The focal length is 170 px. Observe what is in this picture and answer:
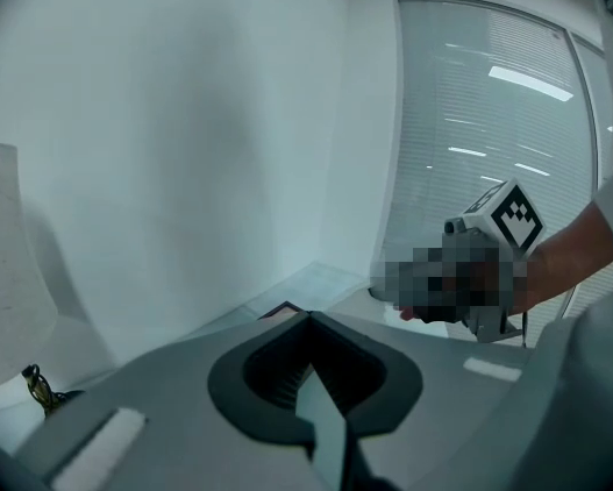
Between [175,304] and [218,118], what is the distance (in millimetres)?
397

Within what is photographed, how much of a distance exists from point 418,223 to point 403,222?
0.07m

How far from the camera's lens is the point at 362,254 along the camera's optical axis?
0.80 m

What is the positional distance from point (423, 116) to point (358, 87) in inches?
13.29

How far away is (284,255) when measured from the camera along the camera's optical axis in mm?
641

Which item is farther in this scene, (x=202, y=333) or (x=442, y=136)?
(x=442, y=136)

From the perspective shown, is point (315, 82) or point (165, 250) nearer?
point (165, 250)

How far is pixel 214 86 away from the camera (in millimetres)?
248

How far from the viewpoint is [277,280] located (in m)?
0.64

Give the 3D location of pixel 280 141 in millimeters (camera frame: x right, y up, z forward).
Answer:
(-78, 306, 463)

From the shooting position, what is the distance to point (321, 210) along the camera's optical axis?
31.98 inches

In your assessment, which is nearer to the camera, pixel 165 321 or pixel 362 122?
pixel 165 321

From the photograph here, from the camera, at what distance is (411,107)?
1.871 feet

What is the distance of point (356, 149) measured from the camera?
2.312ft

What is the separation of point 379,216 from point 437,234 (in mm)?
271

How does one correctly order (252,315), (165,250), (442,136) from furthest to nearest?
(442,136) > (252,315) > (165,250)

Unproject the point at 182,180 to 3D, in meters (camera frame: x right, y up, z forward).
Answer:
(-0.231, 0.115, 0.274)

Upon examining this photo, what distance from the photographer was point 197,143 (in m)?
0.27

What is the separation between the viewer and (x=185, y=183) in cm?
28.1

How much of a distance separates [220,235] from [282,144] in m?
0.32

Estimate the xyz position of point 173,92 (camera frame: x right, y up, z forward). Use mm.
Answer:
(-232, 255, 194)

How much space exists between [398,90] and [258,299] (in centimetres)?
104.2

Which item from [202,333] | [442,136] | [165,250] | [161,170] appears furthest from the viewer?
[442,136]
